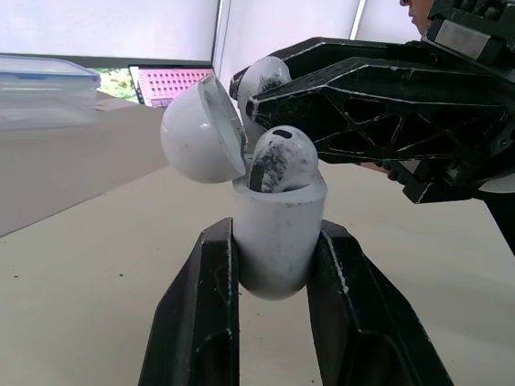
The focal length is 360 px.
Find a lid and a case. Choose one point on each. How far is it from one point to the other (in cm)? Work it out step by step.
Lid: pixel (203, 134), depth ~ 6.6 cm
Case: pixel (279, 234), depth ~ 7.3 cm
Difference across the image ~ 2.4 cm
Depth difference = 7.3 - 6.6 = 0.7 cm
Straight-line distance = sqrt(difference across the image**2 + depth difference**2) = sqrt(2.4**2 + 0.7**2) = 2.5 cm
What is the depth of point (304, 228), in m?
0.074
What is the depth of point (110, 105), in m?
0.634
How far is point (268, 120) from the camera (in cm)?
9.0
